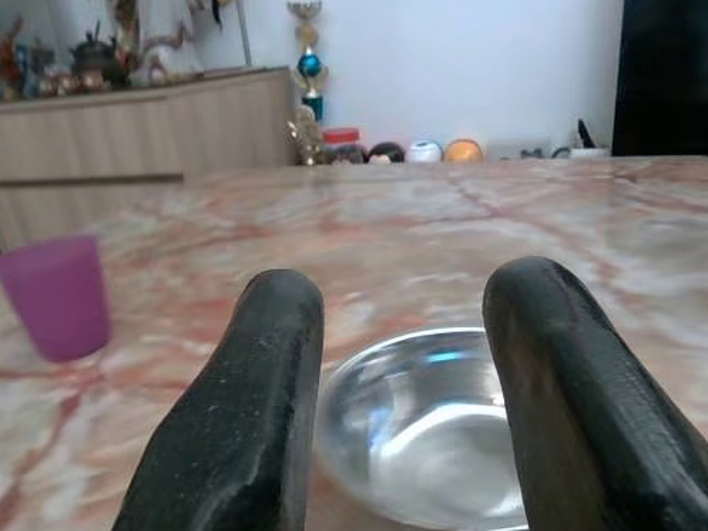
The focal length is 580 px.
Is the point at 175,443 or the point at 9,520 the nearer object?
the point at 175,443

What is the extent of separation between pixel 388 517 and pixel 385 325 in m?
0.201

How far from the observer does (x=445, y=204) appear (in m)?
0.713

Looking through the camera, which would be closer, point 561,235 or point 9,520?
point 9,520

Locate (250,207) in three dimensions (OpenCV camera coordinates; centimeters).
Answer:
(-14.3, -8.1, 80.4)

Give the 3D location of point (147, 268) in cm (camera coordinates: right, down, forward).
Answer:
(-21.3, 0.3, 60.1)

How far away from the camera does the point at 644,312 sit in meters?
0.408

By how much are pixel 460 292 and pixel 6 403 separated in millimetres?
333

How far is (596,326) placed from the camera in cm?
7.7

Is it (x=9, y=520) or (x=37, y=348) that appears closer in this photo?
(x=9, y=520)

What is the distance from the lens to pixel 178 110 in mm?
1152

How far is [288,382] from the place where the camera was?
69mm

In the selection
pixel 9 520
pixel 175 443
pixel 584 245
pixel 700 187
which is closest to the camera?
pixel 175 443

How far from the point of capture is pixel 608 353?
71mm

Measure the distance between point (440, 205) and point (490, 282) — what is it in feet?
2.029

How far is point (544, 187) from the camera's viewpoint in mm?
746

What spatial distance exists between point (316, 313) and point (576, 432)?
4.6 cm

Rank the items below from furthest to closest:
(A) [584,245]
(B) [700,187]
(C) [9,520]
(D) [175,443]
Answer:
(B) [700,187], (A) [584,245], (C) [9,520], (D) [175,443]

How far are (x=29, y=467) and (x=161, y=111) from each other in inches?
36.33

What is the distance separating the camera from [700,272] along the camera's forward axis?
46.3cm

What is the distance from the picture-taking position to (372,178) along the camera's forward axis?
882 mm

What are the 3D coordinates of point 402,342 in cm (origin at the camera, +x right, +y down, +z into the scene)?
(2.6, 4.1, 30.9)

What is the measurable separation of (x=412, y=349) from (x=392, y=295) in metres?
0.169
